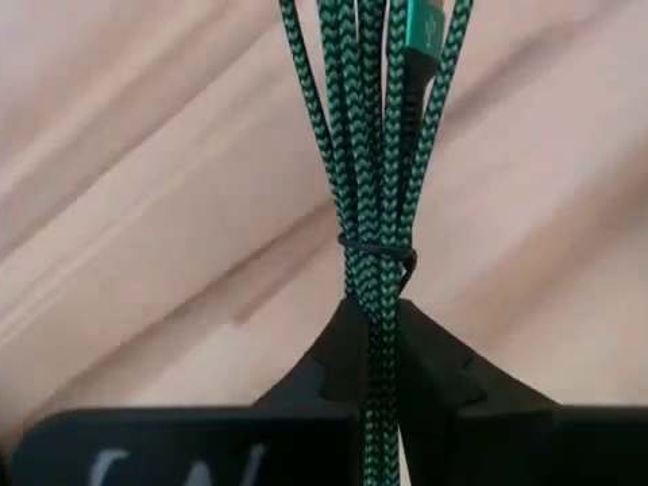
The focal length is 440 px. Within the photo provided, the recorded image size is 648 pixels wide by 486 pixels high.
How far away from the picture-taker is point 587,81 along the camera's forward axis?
0.161 m

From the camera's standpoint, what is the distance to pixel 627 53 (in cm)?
16.0

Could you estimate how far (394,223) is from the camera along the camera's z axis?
9.5cm

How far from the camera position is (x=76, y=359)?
0.550ft

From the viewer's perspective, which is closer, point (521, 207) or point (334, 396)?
point (334, 396)

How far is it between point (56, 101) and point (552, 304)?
0.658 feet

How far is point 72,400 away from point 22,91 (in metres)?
0.115

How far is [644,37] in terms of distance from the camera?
15.9 centimetres

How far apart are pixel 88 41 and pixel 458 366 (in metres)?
0.164

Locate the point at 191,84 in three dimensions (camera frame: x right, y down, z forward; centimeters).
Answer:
(-4.8, -5.7, 15.9)

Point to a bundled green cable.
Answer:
[374,161]

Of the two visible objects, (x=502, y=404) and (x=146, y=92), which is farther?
(x=146, y=92)

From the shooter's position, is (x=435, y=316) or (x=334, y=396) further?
(x=435, y=316)

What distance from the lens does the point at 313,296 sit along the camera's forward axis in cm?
16.7

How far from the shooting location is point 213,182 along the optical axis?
0.532ft

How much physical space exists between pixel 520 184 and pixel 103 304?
164 mm

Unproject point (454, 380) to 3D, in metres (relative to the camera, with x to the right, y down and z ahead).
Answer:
(0.020, 0.021, 0.065)

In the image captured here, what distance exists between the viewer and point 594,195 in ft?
0.540
